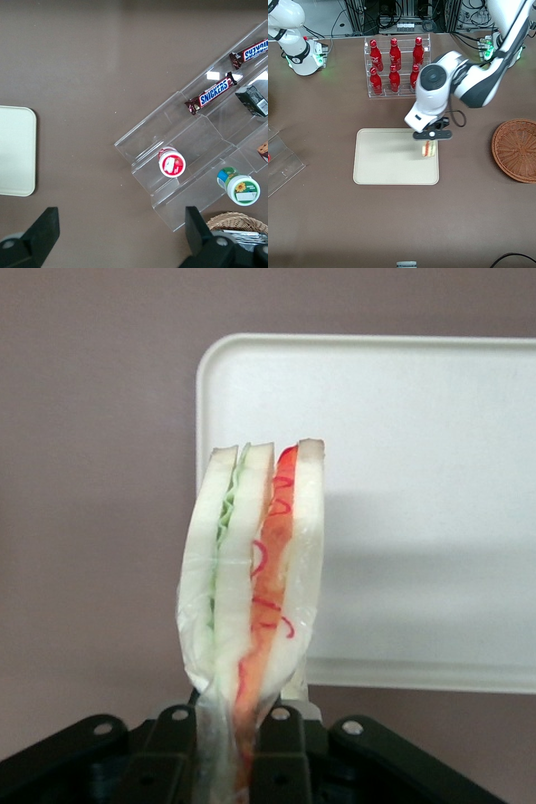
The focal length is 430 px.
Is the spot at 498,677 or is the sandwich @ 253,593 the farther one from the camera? the spot at 498,677
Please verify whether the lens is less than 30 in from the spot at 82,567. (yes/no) yes
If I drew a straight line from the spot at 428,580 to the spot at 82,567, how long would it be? 11.1 in
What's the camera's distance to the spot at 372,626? 13.7 in
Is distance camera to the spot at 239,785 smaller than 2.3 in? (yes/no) no
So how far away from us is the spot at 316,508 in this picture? 6.0 in
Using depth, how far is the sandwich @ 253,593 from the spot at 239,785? 2.1 in
